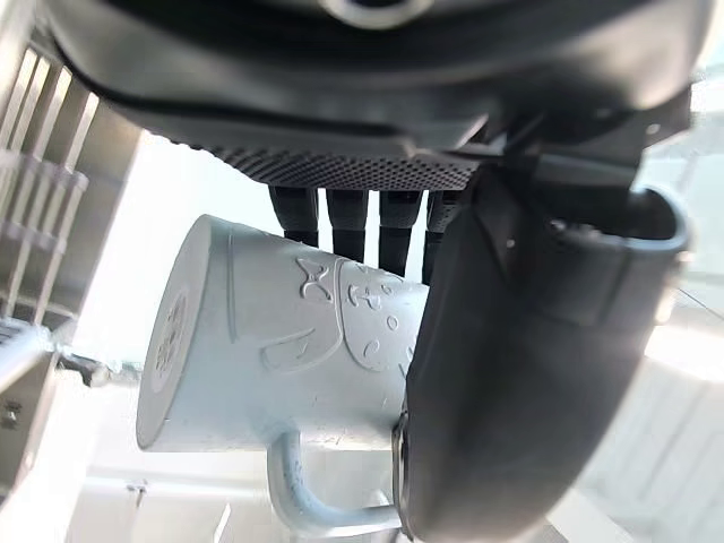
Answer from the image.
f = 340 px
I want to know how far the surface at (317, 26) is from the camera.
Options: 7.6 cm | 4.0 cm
4.0 cm
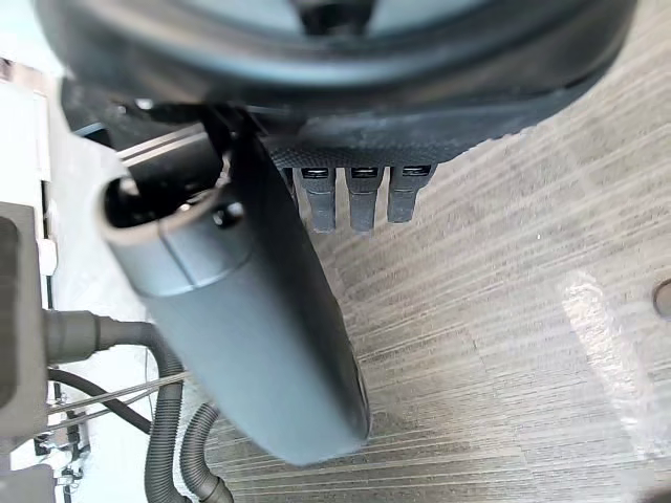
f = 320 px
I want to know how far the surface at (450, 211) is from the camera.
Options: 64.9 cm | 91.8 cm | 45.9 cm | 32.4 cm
64.9 cm
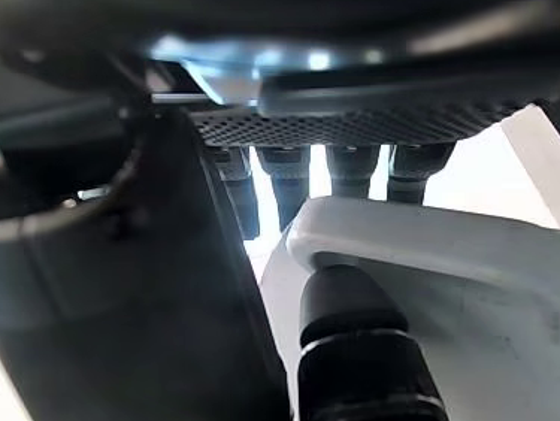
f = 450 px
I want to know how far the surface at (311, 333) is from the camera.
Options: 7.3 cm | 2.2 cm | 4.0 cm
7.3 cm
